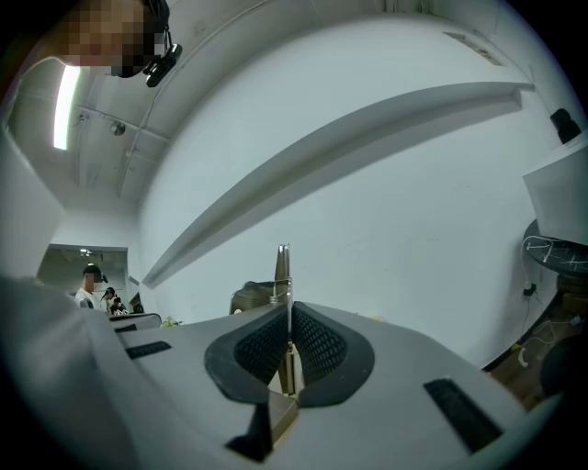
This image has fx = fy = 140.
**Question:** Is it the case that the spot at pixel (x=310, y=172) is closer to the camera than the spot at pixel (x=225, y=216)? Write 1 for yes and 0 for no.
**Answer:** 1

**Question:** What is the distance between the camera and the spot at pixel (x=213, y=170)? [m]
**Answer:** 0.714

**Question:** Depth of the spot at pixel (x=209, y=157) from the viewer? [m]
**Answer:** 0.754

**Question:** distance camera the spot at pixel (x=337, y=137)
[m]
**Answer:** 0.528

